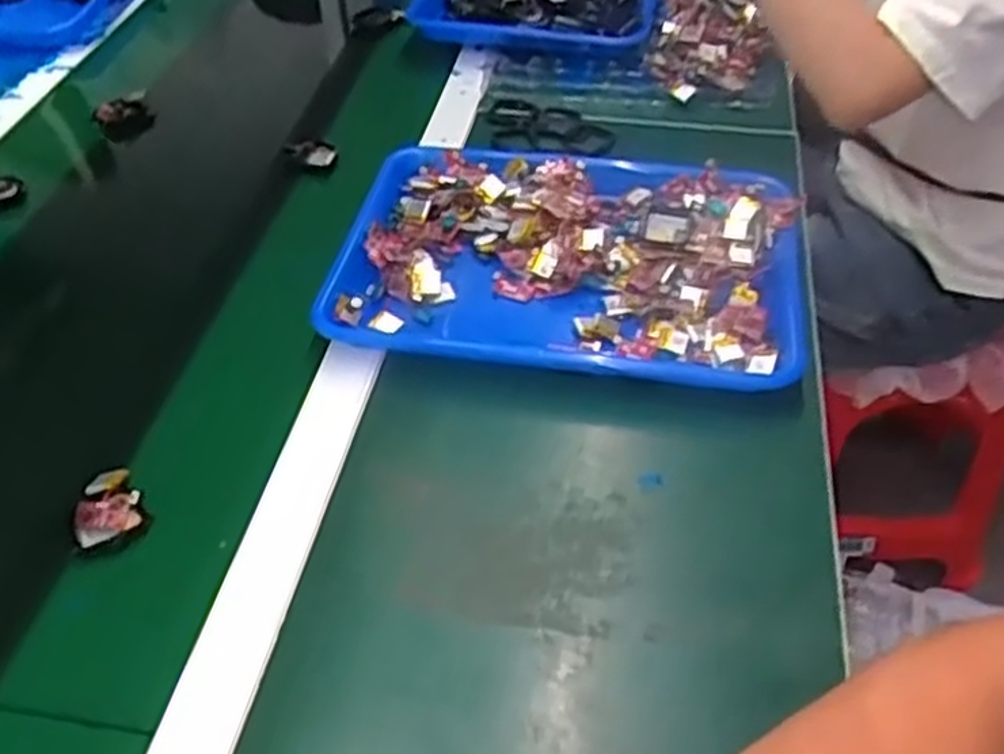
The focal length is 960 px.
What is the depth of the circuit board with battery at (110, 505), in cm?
57.3
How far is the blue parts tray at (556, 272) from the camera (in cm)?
72.5
